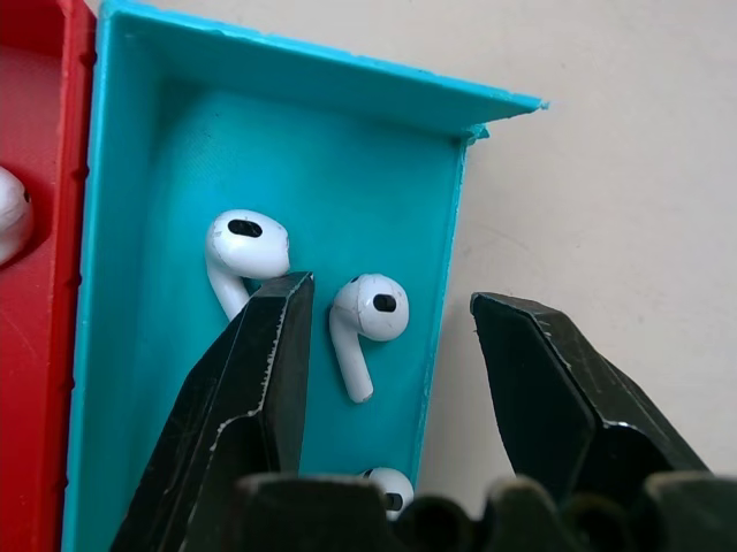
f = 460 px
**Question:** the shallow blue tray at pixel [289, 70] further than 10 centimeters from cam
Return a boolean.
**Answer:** False

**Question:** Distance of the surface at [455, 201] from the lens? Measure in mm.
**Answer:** Roughly 116 millimeters.

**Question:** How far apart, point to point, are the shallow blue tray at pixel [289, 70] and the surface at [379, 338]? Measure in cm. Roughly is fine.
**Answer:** Roughly 6 centimeters in a straight line.

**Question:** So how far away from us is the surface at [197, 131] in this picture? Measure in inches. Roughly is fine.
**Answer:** 4 inches.

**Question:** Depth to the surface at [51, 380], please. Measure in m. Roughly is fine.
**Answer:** 0.08 meters.

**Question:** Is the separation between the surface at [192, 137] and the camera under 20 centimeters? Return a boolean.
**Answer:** True

